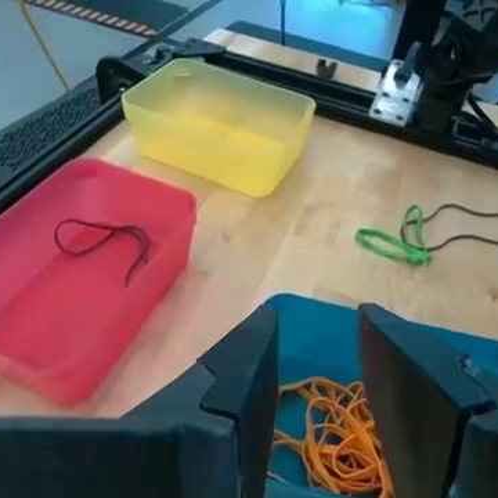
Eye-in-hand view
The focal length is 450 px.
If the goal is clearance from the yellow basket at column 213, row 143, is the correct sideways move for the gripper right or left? Right.
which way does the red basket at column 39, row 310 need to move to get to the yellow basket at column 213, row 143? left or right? Right.
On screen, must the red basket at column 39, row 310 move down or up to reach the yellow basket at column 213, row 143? Up.
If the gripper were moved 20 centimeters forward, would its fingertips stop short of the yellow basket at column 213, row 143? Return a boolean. True
